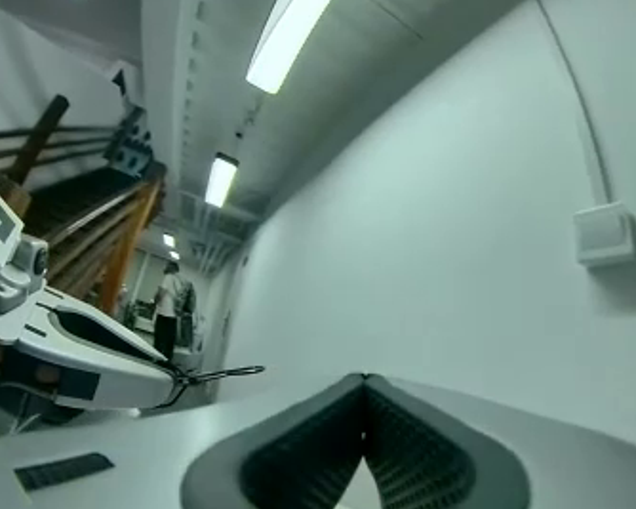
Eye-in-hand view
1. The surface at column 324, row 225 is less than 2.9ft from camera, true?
No.
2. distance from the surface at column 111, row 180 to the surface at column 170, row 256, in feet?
4.9ft.
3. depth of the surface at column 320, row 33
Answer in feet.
4.2ft.
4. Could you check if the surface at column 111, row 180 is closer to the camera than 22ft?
Yes.
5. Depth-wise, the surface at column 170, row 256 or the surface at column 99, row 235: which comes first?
The surface at column 99, row 235.
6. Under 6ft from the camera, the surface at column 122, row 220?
No.
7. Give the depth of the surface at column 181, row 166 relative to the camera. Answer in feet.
10.4ft.
